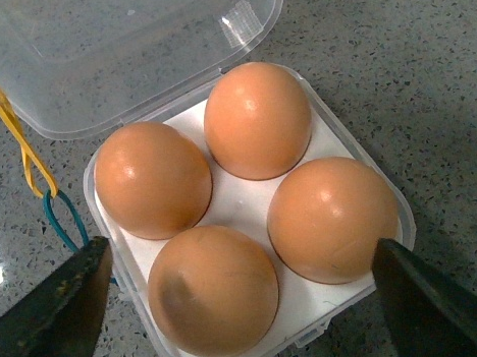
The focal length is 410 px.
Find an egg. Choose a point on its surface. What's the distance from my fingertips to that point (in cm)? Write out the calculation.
Where the fingertips would meet: at (234, 249), depth ≈ 10.0 cm
Egg: at (257, 113), depth ≈ 14.2 cm
Ahead = object depth − fingertip depth = 14.2 − 10.0 = 4.2 cm
Right of the fingertips ≈ 1.1 cm
Down from the fingertips ≈ -3.8 cm
Straight-line distance = √(ahead² + right² + down²) = √(4.2² + 1.1² + (-3.8)²) = 5.8 cm
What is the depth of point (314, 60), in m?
0.22
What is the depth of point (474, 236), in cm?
16.8
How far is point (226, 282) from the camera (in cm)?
11.7
